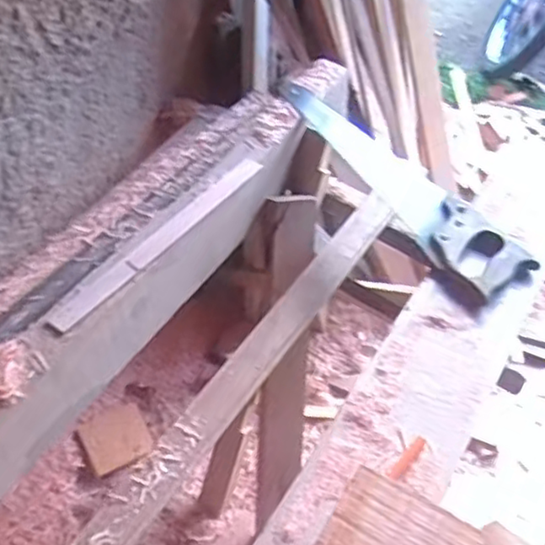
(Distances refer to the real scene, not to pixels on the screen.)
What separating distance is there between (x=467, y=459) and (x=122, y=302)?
37.92 inches

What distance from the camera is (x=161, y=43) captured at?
1.192 metres

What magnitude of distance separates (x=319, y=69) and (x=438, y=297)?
1.671 ft

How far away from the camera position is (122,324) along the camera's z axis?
85.0cm

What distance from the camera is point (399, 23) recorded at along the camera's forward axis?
4.694 ft

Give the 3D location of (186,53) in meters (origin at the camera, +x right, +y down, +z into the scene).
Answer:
(-0.160, -0.408, 1.244)

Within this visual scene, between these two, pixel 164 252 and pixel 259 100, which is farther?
pixel 259 100

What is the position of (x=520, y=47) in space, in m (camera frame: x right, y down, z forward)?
(0.991, -0.900, 2.654)

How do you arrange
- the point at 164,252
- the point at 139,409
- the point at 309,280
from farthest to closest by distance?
the point at 139,409 > the point at 309,280 > the point at 164,252

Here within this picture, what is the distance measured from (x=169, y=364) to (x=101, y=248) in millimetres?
603

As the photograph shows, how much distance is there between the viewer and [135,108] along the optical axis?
1.192m

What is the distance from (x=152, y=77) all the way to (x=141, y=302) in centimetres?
50.8

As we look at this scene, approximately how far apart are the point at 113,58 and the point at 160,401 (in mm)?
742

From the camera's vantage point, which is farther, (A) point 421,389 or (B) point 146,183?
(B) point 146,183

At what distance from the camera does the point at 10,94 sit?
919 millimetres

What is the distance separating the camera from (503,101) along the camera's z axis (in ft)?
8.560

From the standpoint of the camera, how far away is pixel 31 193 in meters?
1.038

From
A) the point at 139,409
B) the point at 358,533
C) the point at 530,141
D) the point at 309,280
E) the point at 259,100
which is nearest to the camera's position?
the point at 358,533

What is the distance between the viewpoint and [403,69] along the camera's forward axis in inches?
58.39

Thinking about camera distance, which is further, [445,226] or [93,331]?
[445,226]

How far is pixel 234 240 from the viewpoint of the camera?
1.041 m

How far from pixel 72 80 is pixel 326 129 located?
40.1 centimetres

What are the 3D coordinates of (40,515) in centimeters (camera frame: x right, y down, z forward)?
(-42.9, 45.0, 125.9)
